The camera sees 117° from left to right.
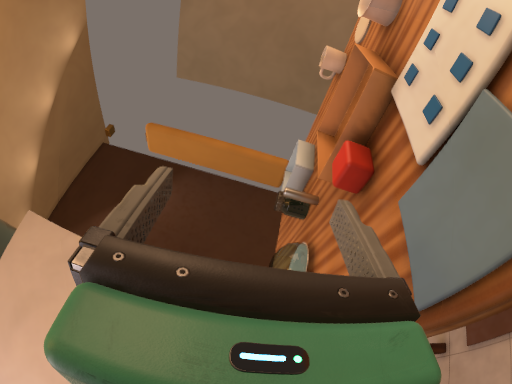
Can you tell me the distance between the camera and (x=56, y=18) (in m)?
1.075

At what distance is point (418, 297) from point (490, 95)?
0.182 meters

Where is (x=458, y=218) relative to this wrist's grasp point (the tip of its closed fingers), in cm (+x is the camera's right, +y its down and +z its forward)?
(16.2, 1.8, -1.0)

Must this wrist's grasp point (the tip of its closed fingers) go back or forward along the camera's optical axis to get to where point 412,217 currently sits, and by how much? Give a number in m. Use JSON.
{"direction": "forward", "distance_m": 0.055}

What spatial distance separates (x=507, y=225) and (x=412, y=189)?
0.426ft

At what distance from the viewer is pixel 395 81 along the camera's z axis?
310 mm

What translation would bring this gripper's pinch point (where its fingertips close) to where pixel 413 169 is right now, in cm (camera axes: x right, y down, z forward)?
(18.1, -2.9, 8.4)

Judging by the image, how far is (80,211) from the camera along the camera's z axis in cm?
183.8

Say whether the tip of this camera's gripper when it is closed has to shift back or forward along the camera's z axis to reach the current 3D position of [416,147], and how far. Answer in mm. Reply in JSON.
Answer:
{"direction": "forward", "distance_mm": 68}

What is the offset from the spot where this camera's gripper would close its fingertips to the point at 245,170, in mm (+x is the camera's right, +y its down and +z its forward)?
(-59, -125, 1254)

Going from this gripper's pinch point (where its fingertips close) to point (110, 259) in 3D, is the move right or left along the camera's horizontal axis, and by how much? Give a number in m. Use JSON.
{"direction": "left", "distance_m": 0.043}

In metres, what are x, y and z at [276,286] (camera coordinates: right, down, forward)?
(0.006, 0.028, 0.071)

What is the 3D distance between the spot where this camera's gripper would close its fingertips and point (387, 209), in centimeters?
20.6

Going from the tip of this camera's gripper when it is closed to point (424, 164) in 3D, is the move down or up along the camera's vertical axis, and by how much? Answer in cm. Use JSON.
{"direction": "up", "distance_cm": 3.3}

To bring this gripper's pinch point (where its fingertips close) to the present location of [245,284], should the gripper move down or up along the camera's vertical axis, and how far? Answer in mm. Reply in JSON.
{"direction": "down", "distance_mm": 24}

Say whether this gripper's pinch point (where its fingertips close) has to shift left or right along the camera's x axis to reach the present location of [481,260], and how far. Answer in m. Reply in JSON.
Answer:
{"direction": "right", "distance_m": 0.155}

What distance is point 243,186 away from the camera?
93.43 inches

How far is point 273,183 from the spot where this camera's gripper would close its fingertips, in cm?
129.6

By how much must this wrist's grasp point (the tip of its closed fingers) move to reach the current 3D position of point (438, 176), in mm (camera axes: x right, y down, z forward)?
(171, -18, 27)

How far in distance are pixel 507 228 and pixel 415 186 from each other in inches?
5.01
